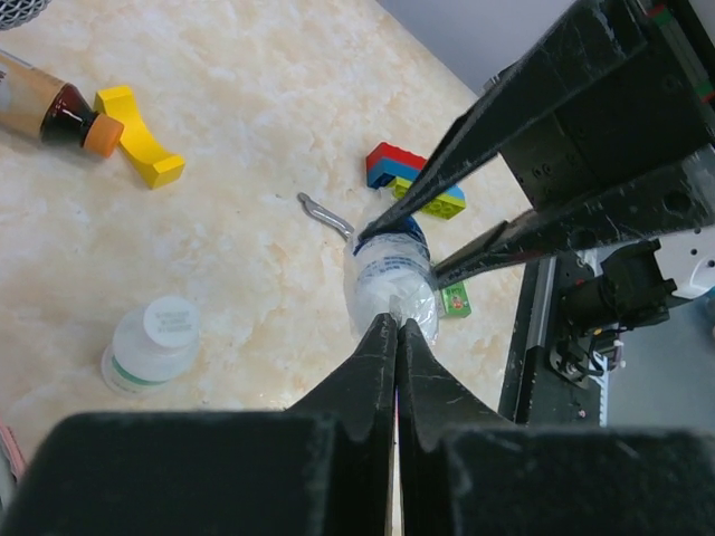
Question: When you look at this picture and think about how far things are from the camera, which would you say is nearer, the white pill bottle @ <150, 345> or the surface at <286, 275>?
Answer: It looks like the white pill bottle @ <150, 345> is nearer.

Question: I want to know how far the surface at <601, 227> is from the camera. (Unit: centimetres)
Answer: It's roughly 15.3cm from the lens.

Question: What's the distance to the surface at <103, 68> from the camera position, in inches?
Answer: Somewhere near 16.0in.

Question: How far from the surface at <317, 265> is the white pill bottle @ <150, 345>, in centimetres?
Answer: The distance is about 20.4cm.

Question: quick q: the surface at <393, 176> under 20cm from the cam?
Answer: Nope.

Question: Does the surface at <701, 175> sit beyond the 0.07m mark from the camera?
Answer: Yep.

